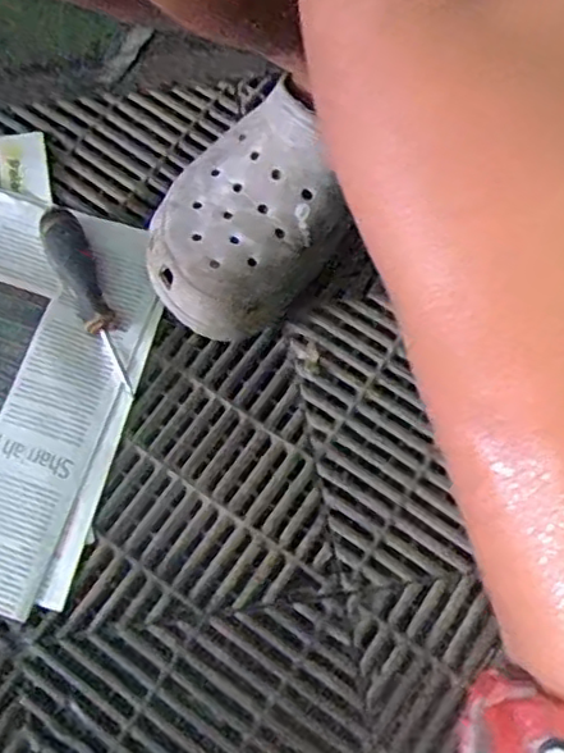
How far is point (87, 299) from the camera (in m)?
0.529
